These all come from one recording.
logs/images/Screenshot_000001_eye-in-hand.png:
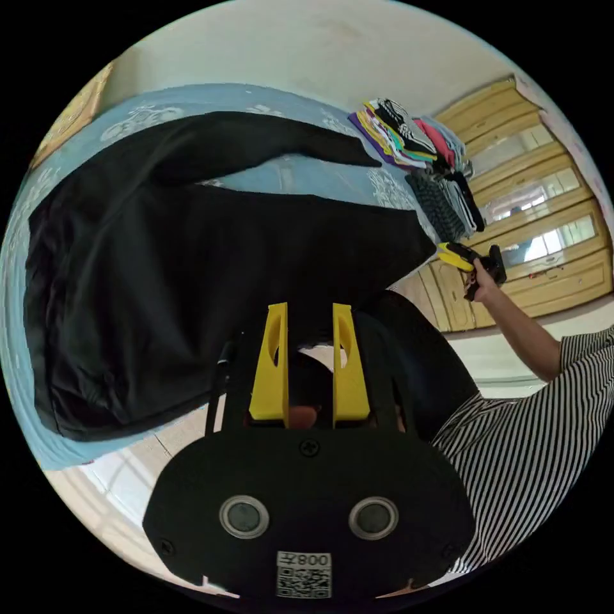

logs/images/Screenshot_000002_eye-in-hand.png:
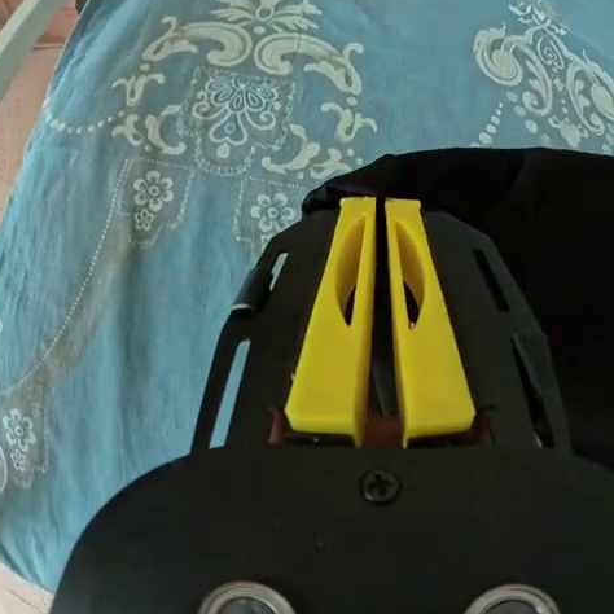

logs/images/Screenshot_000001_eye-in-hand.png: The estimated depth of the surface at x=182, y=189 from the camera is 0.182 m.
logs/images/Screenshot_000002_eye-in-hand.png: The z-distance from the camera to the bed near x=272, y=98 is 0.294 m.
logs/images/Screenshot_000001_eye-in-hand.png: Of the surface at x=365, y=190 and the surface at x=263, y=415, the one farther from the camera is the surface at x=365, y=190.
